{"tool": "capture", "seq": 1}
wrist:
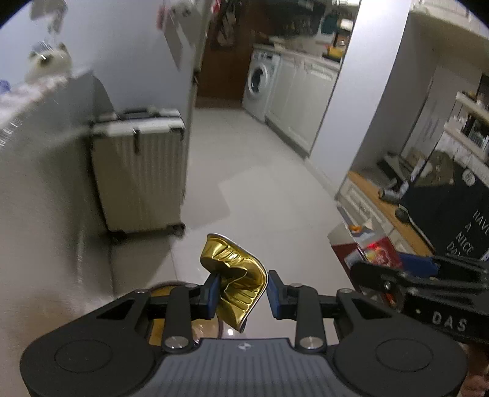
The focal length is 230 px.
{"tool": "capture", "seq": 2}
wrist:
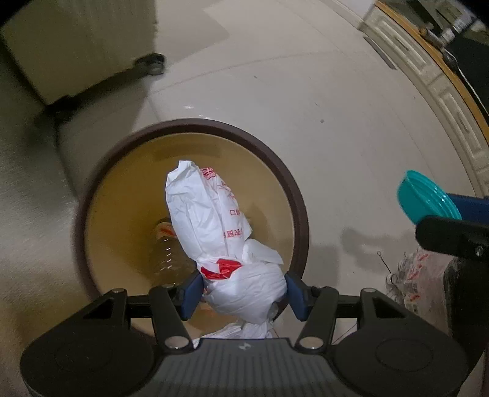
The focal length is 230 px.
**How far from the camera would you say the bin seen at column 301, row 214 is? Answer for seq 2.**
around 22.7 centimetres

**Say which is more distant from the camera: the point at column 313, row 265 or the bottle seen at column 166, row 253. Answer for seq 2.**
the point at column 313, row 265

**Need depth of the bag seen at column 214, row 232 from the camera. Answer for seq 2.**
around 12.5 centimetres

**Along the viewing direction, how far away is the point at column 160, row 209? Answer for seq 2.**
around 33.0 centimetres

